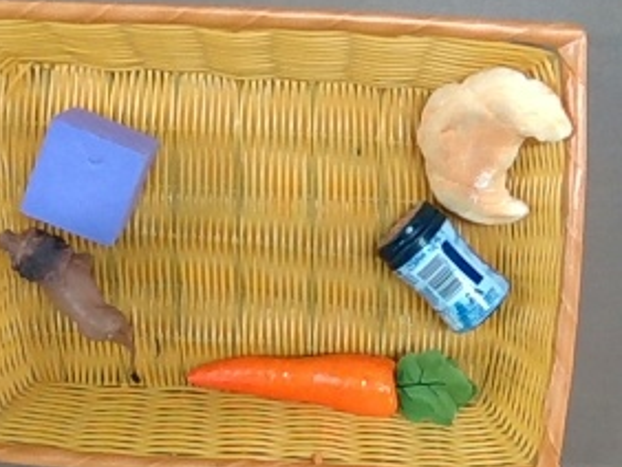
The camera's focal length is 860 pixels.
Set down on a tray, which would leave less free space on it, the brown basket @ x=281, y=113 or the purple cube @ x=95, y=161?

The brown basket.

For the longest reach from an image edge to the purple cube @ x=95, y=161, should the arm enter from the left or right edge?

Right.

